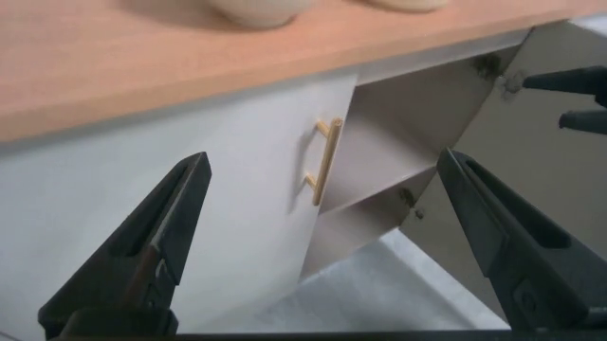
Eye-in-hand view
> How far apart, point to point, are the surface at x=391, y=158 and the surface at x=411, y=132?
Roughly 11.9 cm
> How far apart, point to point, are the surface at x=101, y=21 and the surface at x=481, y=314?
Roughly 112.6 cm
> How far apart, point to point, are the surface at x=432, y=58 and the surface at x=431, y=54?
Roughly 1.4 cm
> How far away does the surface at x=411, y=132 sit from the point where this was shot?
Roughly 79.7 cm
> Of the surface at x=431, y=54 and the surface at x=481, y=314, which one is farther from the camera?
The surface at x=481, y=314
